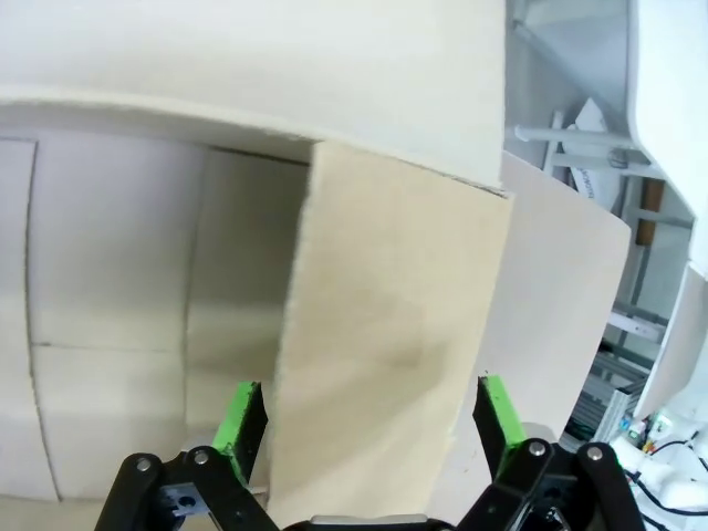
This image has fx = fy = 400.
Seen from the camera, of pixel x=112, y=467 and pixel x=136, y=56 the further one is pixel x=112, y=467.
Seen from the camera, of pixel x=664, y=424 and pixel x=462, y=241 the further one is pixel x=664, y=424.
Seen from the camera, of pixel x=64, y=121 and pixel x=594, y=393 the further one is pixel x=594, y=393.
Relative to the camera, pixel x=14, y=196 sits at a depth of 6.1 in.
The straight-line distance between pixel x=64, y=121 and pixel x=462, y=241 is 7.1 in.
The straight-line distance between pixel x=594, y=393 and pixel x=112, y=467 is 60.2 in.
